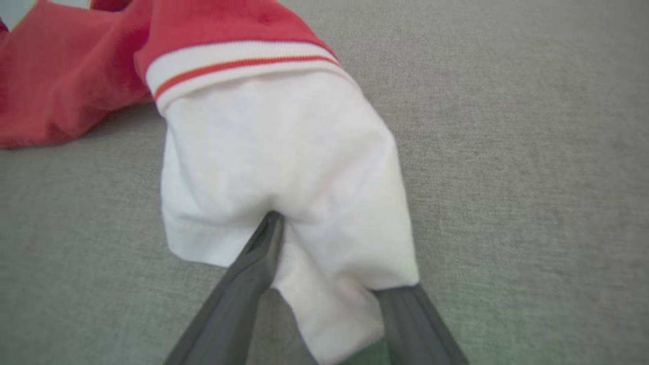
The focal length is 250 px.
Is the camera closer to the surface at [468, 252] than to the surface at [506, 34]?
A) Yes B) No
A)
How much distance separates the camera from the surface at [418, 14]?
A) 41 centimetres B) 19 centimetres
B)
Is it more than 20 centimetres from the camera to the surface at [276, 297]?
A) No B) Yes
A)
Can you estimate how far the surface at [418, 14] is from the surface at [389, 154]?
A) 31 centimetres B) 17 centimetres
B)
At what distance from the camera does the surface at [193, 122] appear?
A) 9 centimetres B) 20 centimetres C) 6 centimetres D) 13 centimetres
A)
